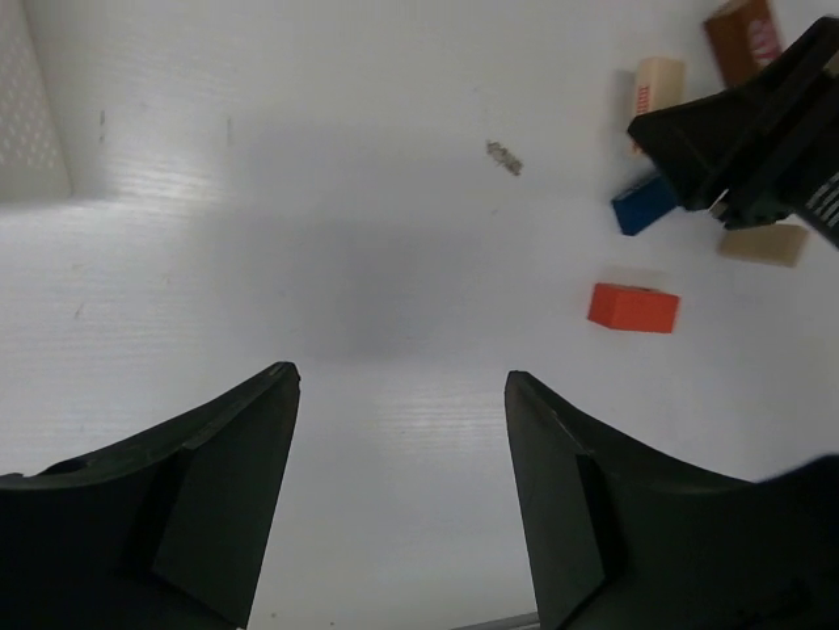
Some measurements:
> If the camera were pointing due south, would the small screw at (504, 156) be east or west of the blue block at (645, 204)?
east
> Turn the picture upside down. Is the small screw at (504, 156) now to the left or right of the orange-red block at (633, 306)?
right
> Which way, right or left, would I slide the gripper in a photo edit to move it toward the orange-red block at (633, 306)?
right
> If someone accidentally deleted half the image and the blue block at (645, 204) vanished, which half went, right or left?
right
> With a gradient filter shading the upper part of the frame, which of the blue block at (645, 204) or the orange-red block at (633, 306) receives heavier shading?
the blue block
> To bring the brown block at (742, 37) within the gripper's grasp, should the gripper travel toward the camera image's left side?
no
